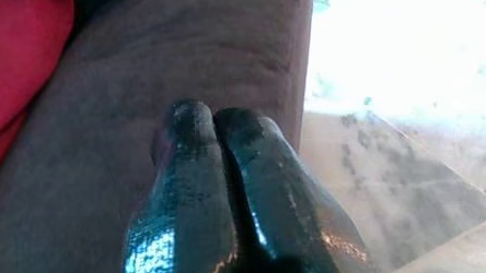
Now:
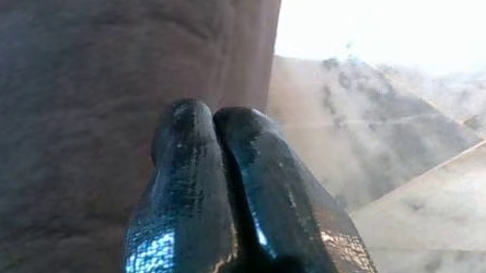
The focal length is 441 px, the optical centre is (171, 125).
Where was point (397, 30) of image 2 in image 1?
[416, 87]
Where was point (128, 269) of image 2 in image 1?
on the gripper
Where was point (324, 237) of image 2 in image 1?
on the gripper
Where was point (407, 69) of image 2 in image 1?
[427, 130]
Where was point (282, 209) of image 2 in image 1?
on the gripper
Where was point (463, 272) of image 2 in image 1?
out of view
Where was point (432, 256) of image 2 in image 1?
out of view
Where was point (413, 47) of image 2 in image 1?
[432, 107]
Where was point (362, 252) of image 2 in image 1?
on the gripper
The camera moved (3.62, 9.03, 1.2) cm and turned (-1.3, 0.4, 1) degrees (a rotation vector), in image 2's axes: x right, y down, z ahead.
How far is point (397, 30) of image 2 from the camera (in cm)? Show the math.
In image 1: (416, 87)
Lens distortion: small
Without the rotation = (416, 87) rotated by (1.3, -0.4, -1) degrees = (412, 73)
Disparity in y = 73 − 30 = 43 px
Pixels from centre = 73 − 125 = -52 px
Depth = (focal length × move down − pixels from centre × move ahead) / disparity = (441 × 9.03 − (-52) × 1.2) / 43 = (3982.23 − (-62.4)) / 43 = 4044.63 / 43 = 94.1 cm
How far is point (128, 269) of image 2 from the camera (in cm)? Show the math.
In image 1: it moves with the camera, so can't triangulate
Estimated depth ≈ 5.8 cm
